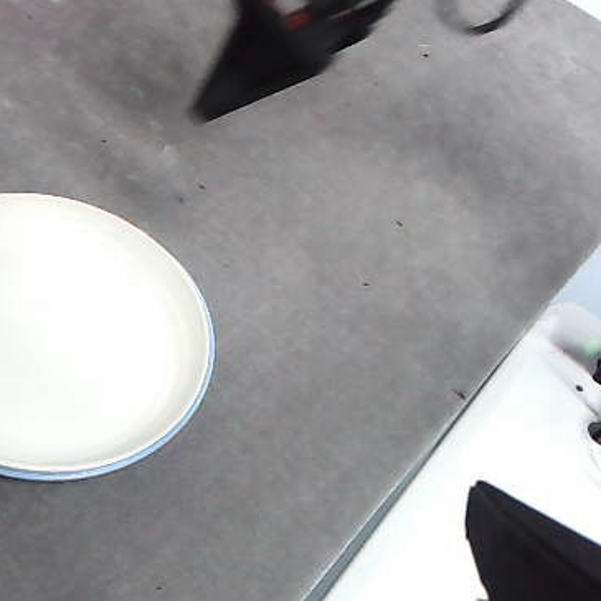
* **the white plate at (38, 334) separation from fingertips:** 36.5 cm
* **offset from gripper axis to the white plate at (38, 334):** left by 9.8 cm; down by 10.0 cm
